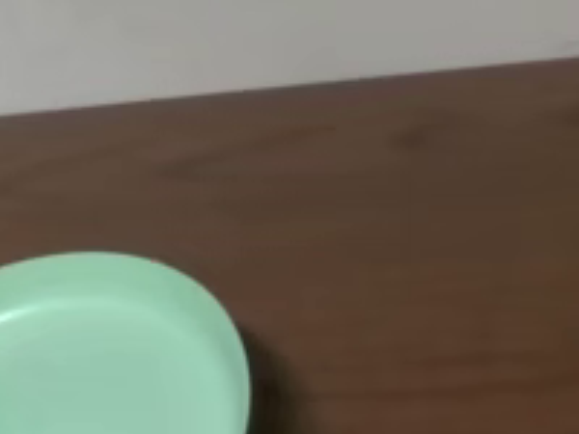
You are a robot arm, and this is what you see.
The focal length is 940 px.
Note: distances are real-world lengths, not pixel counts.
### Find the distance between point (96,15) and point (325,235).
Approximately 23.8 cm.

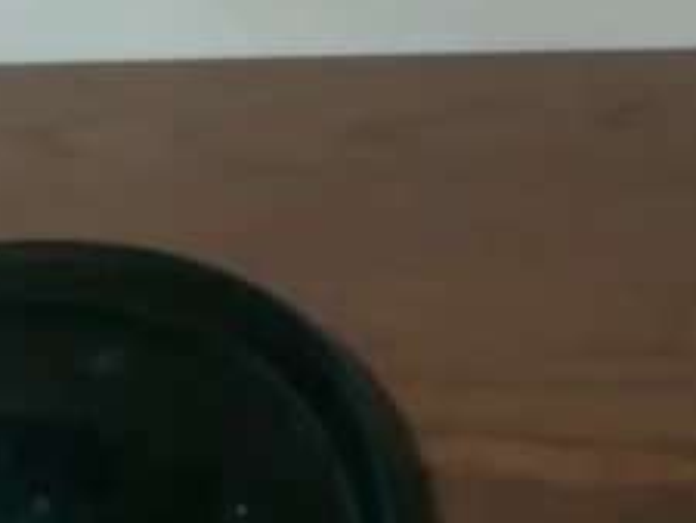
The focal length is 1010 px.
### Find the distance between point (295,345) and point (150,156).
Approximately 21.1 cm.

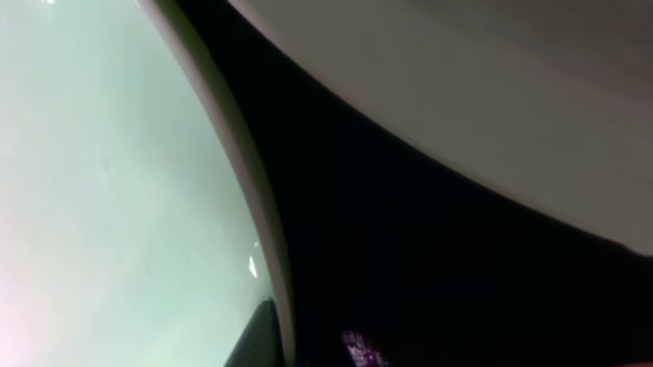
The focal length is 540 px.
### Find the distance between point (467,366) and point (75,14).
Approximately 8.9 cm.

